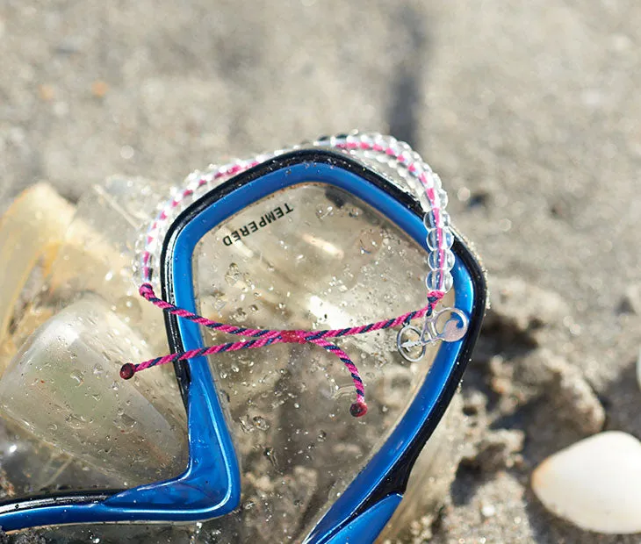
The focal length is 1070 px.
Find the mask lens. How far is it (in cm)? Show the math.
Pixel: (295, 380)
Opposite edges: (290, 538), (321, 185)
Span in pixels = sqrt((321 - 290)^2 + (538 - 185)^2) = 354 px
True span: about 7.7 cm
Depth = focal length * true span / span in pixels = 1070 * 7.7 / 354 = 23.3 cm
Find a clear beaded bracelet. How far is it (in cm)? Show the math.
Pixel: (265, 338)
Opposite edges: (141, 280), (452, 243)
Span in pixels = sqrt((452 - 141)^2 + (280 - 243)^2) = 313 px
True span: about 6.6 cm
Depth = focal length * true span / span in pixels = 1070 * 6.6 / 313 = 22.6 cm
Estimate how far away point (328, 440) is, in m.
0.23
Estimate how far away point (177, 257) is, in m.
0.22
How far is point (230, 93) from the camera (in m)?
0.34
